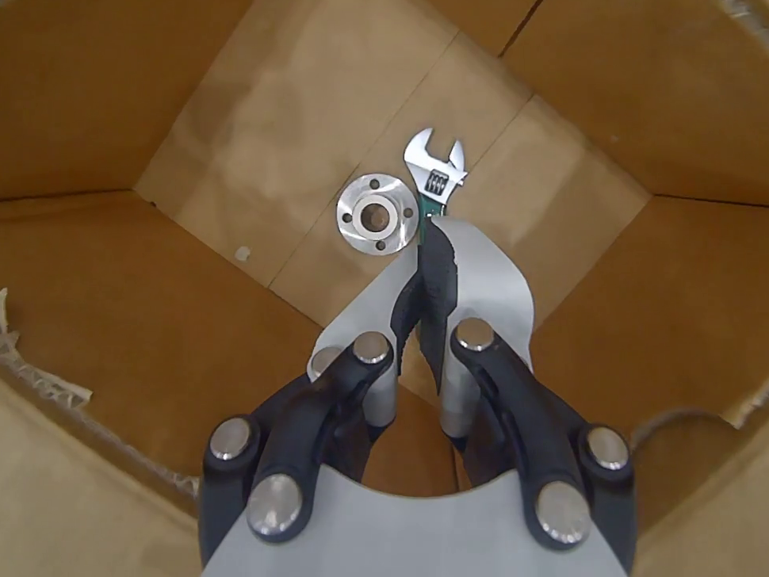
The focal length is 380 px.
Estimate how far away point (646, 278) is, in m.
0.215
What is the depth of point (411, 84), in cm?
25.0
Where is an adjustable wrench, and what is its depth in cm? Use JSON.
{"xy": [437, 164], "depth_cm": 25.4}
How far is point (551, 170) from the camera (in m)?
0.261
